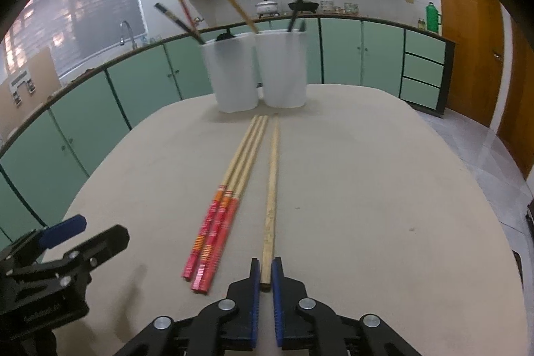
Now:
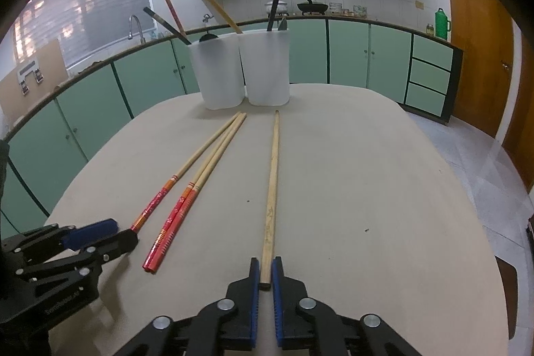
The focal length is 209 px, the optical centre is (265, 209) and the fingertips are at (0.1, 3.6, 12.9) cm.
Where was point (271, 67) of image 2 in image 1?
[289, 68]
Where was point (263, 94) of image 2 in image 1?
[280, 95]
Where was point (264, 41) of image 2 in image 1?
[283, 42]
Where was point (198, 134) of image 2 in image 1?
[218, 139]
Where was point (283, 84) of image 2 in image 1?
[300, 86]
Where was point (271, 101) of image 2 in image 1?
[289, 103]
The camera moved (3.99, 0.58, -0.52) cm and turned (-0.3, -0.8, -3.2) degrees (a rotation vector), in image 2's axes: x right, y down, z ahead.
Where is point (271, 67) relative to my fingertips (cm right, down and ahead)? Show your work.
In image 1: (289, 68)
Lens distortion: too large to triangulate
Depth by eye ≈ 24.1 cm
Right of the camera ≈ 0.8 cm
Down from the camera ≈ -19.8 cm
Offset = (right, down, depth) - fingertips = (0.8, -19.8, 24.1) - (0.1, 3.6, 12.9) = (0.7, -23.4, 11.2) cm
Between the fingers? no
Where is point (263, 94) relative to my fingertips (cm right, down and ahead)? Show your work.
In image 1: (280, 95)
Lens distortion: too large to triangulate
Depth by eye ≈ 27.9 cm
Right of the camera ≈ -0.3 cm
Down from the camera ≈ -17.4 cm
Offset = (right, down, depth) - fingertips = (-0.3, -17.4, 27.9) - (0.1, 3.6, 12.9) = (-0.4, -21.0, 15.0) cm
Between the fingers? no
